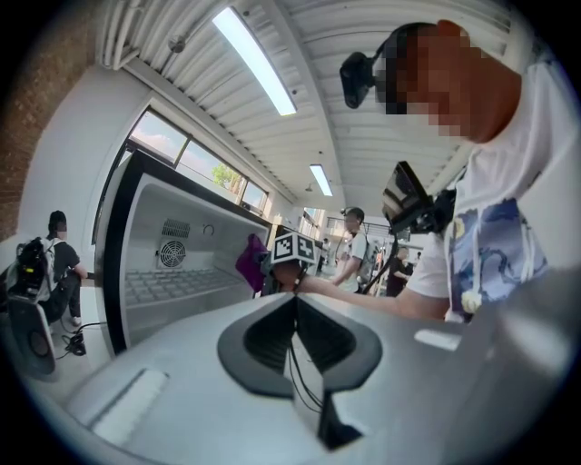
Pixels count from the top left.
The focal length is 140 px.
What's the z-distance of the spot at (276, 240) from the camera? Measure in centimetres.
It's roughly 32 cm from the lens.

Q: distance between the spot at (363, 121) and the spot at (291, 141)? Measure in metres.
They're about 1.16 m apart.

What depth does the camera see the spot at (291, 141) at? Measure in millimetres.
2065 mm or so.

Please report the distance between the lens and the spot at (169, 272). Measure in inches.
That's 11 in.

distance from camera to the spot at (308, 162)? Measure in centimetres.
It's 254 cm away.

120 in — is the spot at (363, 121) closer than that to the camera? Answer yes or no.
Yes

